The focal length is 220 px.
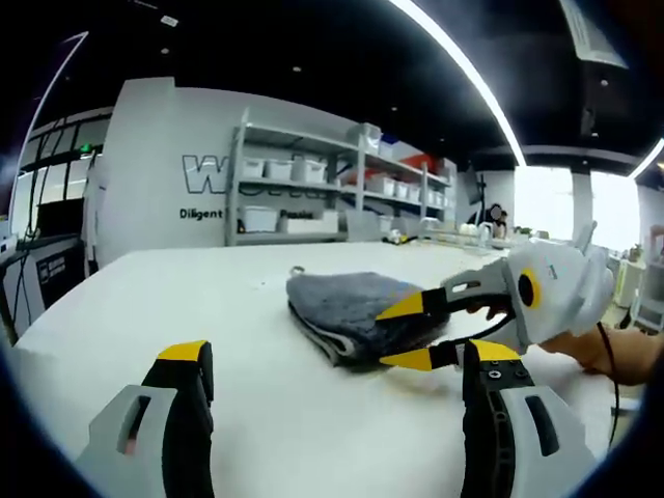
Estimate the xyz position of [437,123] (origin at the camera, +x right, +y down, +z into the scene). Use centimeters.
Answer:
(192.0, -237.2, 340.2)

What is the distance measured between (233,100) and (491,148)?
215.33 inches

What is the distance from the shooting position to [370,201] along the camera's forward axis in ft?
11.978

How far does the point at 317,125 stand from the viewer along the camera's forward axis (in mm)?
2934

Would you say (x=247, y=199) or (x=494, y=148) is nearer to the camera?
(x=247, y=199)

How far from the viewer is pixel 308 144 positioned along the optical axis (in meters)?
2.543

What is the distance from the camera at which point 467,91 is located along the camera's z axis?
2207 mm

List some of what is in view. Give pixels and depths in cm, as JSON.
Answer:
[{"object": "white table", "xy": [157, 301], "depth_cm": 27.8}, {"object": "grey folded towel", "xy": [348, 306], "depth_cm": 23.6}]

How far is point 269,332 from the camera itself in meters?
0.254

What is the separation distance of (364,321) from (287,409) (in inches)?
4.40

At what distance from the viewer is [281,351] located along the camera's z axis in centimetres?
21.6

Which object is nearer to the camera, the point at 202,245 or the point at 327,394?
the point at 327,394

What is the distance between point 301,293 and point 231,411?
17.4 cm

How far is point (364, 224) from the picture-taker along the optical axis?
8.227 ft

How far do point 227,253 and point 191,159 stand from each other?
2053 mm

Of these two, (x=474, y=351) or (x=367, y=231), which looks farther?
(x=367, y=231)

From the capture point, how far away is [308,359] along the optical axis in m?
0.206

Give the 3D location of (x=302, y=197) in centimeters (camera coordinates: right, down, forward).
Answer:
(-47.0, -69.5, 294.6)
